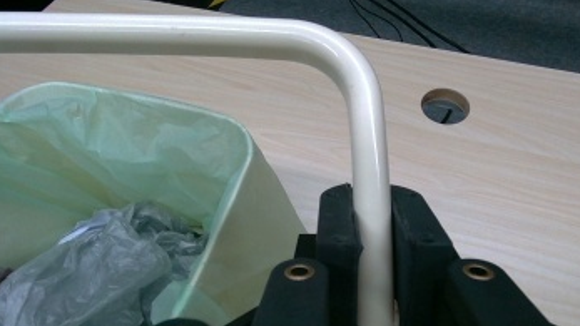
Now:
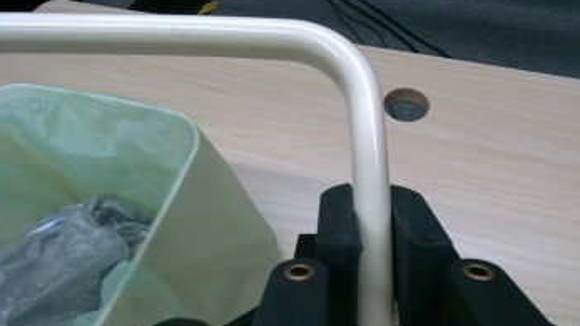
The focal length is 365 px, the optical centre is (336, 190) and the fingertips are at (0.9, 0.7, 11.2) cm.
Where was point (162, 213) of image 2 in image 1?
[217, 230]
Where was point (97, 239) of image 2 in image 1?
[139, 253]
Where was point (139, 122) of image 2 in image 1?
[185, 127]
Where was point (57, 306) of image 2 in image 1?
[98, 325]
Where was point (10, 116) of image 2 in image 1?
[47, 117]
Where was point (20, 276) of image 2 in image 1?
[59, 291]
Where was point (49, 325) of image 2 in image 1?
out of view
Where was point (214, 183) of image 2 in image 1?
[265, 193]
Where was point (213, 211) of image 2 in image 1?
[262, 224]
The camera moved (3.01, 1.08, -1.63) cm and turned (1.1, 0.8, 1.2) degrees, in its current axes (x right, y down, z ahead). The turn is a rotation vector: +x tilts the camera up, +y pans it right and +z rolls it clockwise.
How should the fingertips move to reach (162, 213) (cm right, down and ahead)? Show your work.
Same point in image 1: (217, 230)
Lens distortion: small
Without the rotation = (217, 230) rotated by (-1.1, -0.8, -1.2) degrees = (212, 240)
Parallax in x = 212 - 162 = 50 px
Pixels from centre = 212 - 336 = -124 px
Depth = (focal length * move right - pixels from centre * move ahead) / parallax = (365 * 3.01 - (-124) * (-1.63)) / 50 = (1098.65 - 202.12) / 50 = 896.53 / 50 = 17.9 cm
Right of the camera = (x - centre x) * depth / focal length = (162 - 336) * 17.9 / 365 = -8.5 cm
Down from the camera = (y - centre y) * depth / focal length = (213 - 190) * 17.9 / 365 = 1.1 cm
From the fingertips = (right, down, depth) - fingertips = (-8.5, 1.1, 17.9) - (0.9, 0.7, 11.2) = (-9.4, 0.4, 6.7) cm
Is that point where the fingertips would close? no
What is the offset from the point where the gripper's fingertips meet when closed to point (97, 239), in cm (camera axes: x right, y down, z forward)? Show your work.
Same point in image 1: (139, 253)
Lens distortion: small
Without the rotation = (139, 253) rotated by (-1.1, -0.8, -1.2) degrees = (133, 265)
Parallax in x = 133 - 97 = 36 px
Pixels from centre = 133 - 336 = -203 px
Depth = (focal length * move right - pixels from centre * move ahead) / parallax = (365 * 3.01 - (-203) * (-1.63)) / 36 = (1098.65 - 330.89) / 36 = 767.76 / 36 = 21.3 cm
Right of the camera: about -14.1 cm
Down from the camera: about 2.9 cm
From the fingertips = (right, down, depth) - fingertips = (-14.1, 2.9, 21.3) - (0.9, 0.7, 11.2) = (-15.0, 2.2, 10.1) cm
Is that point where the fingertips would close? no
